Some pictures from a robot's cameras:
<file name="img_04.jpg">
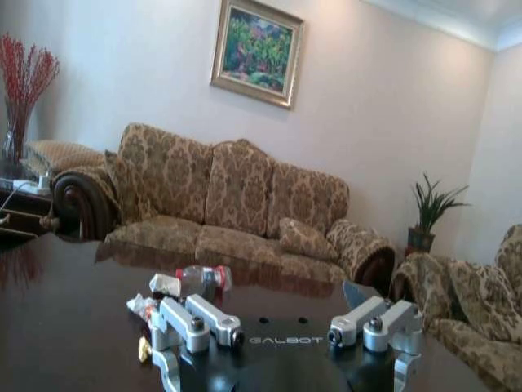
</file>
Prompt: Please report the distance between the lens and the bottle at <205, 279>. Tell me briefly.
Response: I'd say 1.07 m.

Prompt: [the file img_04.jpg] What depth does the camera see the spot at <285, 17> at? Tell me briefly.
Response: I'd estimate 2.63 m.

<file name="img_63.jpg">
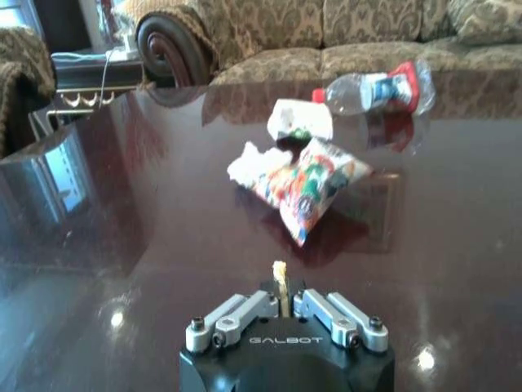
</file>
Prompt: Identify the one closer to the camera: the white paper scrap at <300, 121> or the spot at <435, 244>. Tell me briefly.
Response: The spot at <435, 244>, I think.

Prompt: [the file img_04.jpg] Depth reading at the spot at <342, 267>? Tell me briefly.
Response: Close to 2.08 m.

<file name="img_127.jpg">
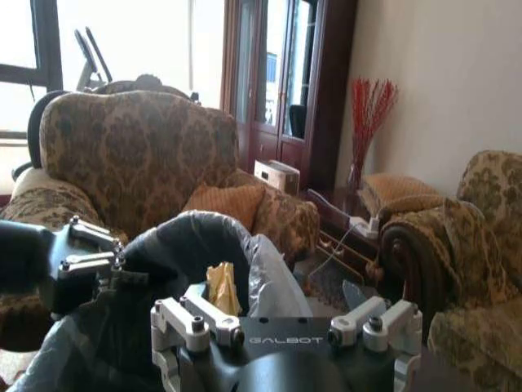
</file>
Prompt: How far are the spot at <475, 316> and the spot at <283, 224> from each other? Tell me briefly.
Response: About 0.89 m, straight-line.

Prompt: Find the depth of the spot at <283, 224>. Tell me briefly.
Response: About 1.28 m from the camera.

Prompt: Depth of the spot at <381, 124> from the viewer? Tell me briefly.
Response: Roughly 2.37 m.

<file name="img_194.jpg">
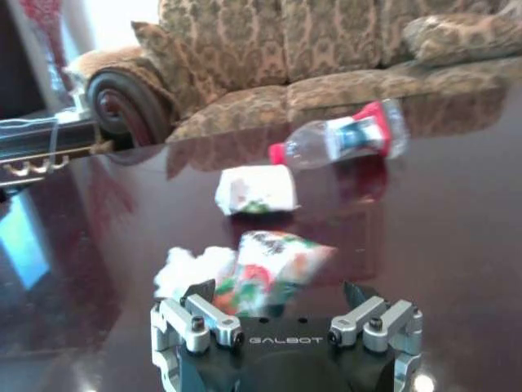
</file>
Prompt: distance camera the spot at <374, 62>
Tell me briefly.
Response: It's roughly 1.56 m from the lens.

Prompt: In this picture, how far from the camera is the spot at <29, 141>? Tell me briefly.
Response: It's about 1.33 m away.

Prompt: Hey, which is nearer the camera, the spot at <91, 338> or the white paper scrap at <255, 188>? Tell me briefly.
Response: The spot at <91, 338>, I think.

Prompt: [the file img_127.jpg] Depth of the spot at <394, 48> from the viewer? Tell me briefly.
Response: 2.25 m or so.

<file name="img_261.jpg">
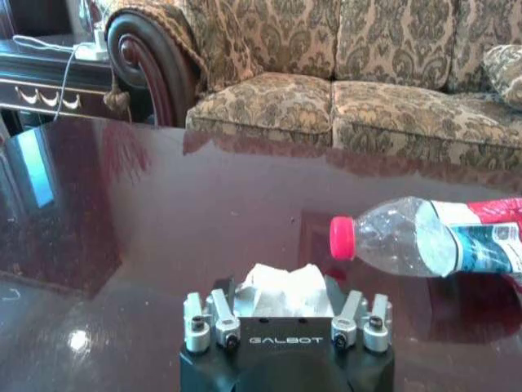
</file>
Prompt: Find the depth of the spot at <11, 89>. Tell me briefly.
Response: About 1.28 m.

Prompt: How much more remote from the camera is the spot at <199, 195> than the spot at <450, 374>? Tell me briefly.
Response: My estimate is 0.19 m.

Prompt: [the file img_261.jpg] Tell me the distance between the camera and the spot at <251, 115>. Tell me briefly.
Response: Somewhere near 0.96 m.

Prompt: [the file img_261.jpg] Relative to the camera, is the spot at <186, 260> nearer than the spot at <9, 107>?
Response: yep

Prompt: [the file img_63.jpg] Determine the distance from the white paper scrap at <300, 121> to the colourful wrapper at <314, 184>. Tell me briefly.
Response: My estimate is 0.19 m.

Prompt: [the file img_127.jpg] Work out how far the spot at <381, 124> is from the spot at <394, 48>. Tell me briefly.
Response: Best guess: 0.48 m.

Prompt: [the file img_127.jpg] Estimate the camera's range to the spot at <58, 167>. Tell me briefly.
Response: Roughly 1.15 m from the viewpoint.

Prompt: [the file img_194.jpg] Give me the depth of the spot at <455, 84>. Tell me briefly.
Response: About 1.04 m from the camera.

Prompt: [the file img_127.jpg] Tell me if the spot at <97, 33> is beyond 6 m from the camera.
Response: nope

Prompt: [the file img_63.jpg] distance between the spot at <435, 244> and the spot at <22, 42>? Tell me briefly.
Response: 1.30 m or so.

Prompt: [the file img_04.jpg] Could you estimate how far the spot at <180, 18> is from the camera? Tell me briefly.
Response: It's about 2.50 m away.

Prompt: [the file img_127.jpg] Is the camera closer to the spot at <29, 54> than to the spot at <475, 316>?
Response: nope

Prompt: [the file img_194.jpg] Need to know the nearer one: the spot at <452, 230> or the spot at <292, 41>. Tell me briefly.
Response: The spot at <452, 230> is closer to the camera.

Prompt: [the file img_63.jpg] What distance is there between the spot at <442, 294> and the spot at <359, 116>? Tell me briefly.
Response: Somewhere around 0.36 m.

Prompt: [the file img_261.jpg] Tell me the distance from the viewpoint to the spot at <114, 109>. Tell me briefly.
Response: Roughly 1.10 m.

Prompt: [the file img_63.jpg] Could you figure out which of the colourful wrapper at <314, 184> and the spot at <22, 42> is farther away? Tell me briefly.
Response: It's the spot at <22, 42>.

